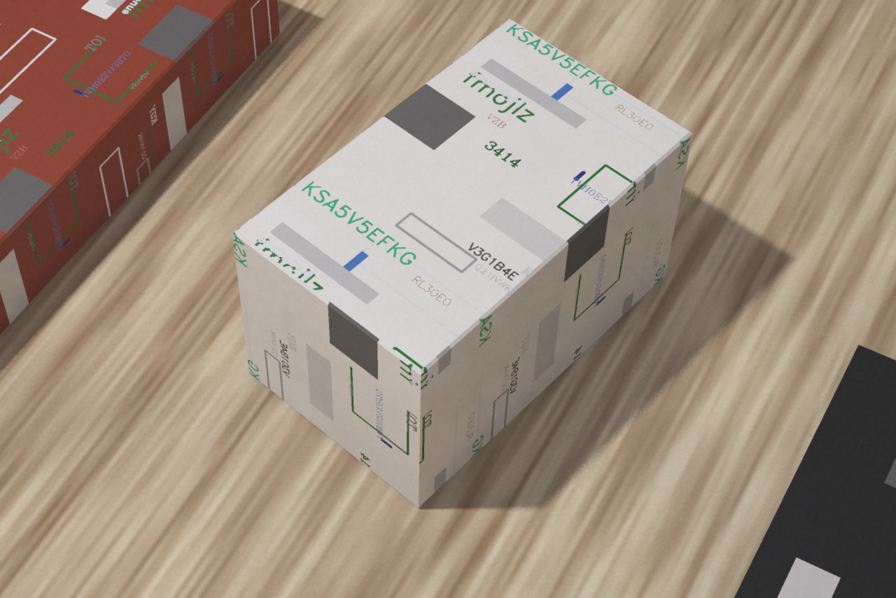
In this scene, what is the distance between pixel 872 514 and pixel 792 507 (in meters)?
0.023

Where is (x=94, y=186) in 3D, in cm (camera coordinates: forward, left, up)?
(53.8, 11.1, 3.5)

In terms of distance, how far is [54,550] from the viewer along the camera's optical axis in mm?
481

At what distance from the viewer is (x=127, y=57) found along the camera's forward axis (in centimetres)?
55.2

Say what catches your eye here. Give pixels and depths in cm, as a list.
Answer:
- box (459, 255): 46.2 cm

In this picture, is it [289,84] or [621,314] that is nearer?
[621,314]

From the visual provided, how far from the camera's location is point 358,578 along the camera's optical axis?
0.477 metres

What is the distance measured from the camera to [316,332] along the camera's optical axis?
0.467 metres

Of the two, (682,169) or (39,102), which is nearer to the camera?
(682,169)

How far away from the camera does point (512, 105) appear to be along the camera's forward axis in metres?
0.497

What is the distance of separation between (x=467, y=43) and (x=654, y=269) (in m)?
0.126

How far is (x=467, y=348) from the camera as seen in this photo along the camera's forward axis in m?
0.452

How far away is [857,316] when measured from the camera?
0.538m

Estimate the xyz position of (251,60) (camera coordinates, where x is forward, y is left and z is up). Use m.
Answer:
(0.598, 0.069, 0.083)

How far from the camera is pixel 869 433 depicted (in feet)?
1.635

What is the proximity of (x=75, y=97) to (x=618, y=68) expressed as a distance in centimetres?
18.9

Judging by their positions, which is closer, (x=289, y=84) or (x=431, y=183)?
(x=431, y=183)

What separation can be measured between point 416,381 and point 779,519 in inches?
4.54
